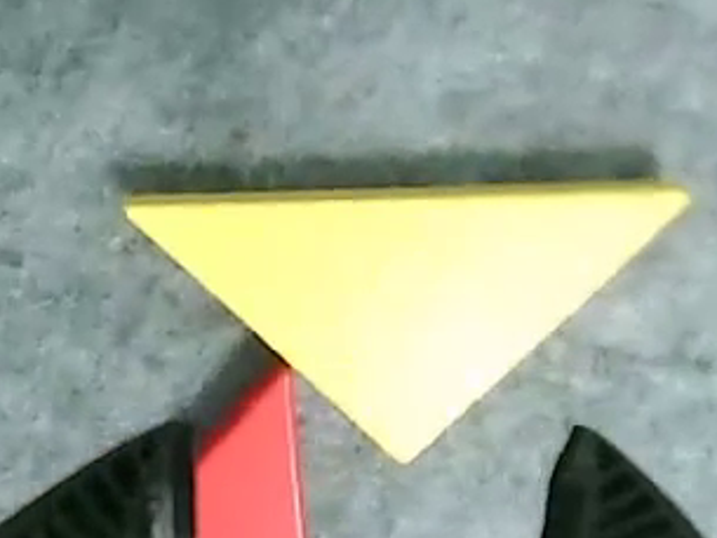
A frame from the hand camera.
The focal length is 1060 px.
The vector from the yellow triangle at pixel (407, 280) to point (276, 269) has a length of 23 mm.
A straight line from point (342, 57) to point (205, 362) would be 60 mm long.
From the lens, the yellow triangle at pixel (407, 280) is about 184 mm away.
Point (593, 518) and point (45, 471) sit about 120 mm from each other.
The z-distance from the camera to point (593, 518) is 109 mm.
